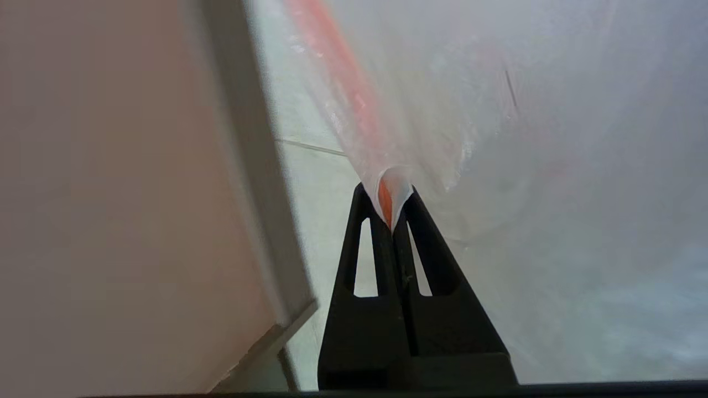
Operator: Give the depth of the point at (x=305, y=213) relative to the camera. (Unit: meters)
Robot: 0.324 meters
Operator: Which is the more faraway one, the point at (x=3, y=340) or the point at (x=267, y=134)?
Robot: the point at (x=267, y=134)
Operator: How far does the camera sit from the point at (x=119, y=362)? (Unit: meters)
Robot: 0.231 meters
Operator: how far away is the point at (x=274, y=60) from the point at (x=155, y=145)
(Unit: meters)
Robot: 0.105 meters
Operator: Which is nearer to us in this shot, the point at (x=274, y=60) or the point at (x=155, y=145)?
Robot: the point at (x=155, y=145)
